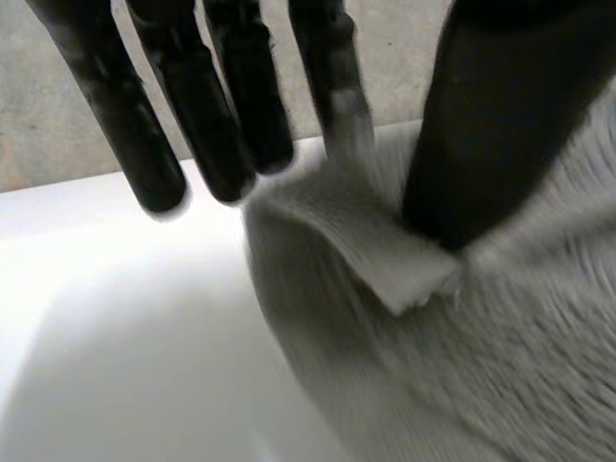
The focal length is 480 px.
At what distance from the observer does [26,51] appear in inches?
16.62

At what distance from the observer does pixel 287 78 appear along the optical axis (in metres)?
0.496

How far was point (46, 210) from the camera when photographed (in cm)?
38.1

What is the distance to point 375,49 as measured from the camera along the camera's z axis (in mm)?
512

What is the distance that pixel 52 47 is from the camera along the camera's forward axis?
427 millimetres

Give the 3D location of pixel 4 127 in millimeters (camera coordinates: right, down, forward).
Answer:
(-285, -97, 439)

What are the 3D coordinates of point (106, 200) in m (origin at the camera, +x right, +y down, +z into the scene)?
(-0.166, -0.025, 0.391)

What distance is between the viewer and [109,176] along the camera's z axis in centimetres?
46.4

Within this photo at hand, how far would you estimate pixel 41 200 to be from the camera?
411 millimetres

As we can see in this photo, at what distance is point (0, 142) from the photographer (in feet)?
1.452

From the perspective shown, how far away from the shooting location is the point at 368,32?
0.502 m
